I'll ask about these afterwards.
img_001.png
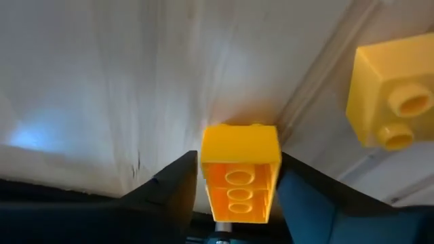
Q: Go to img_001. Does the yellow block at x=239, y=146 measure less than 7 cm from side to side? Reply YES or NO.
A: YES
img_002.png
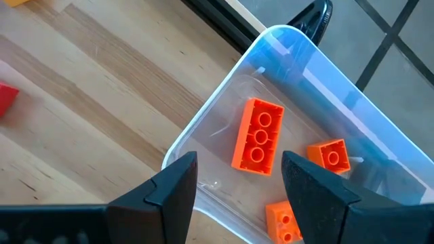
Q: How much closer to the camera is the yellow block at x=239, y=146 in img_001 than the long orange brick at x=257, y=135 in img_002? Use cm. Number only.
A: 11.1
